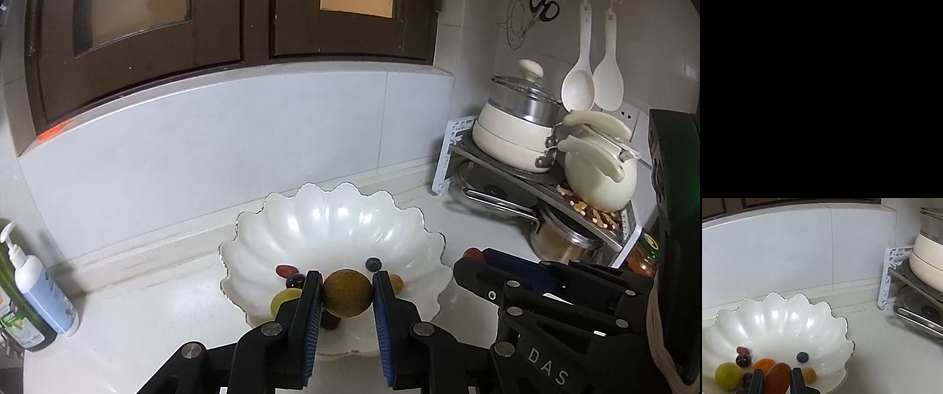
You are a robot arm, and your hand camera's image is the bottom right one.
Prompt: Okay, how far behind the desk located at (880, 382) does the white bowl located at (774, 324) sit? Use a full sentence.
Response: The depth offset of the white bowl located at (774, 324) relative to the desk located at (880, 382) is 0.094 metres.

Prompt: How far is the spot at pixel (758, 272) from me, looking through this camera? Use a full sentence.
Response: The spot at pixel (758, 272) is at a depth of 0.388 metres.

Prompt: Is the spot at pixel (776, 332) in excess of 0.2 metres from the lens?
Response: yes

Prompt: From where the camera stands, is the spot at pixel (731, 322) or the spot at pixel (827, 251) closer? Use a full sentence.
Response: Checking the spot at pixel (731, 322) against the spot at pixel (827, 251), the one with less depth is the spot at pixel (731, 322).

